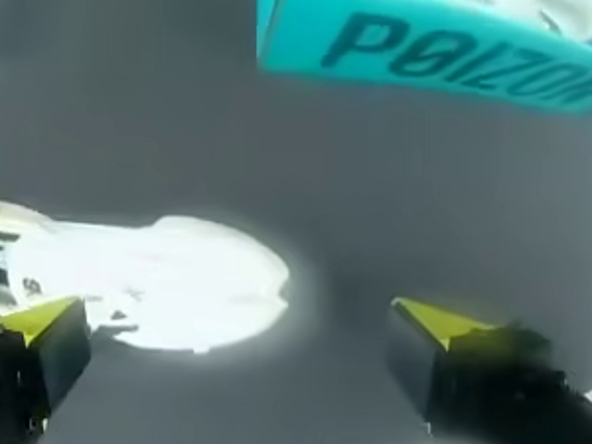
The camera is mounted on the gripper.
the teal shoebox at (x=454, y=50) depth (from camera):
11.3 inches
lens-to-shoe at (x=139, y=271) distance:
10.1 inches
farther from lens, the spot at pixel (x=523, y=62) or the spot at pixel (x=521, y=40):
the spot at pixel (x=523, y=62)
real distance the spot at pixel (x=117, y=415) to the shoe at (x=139, y=271):
7.4 inches
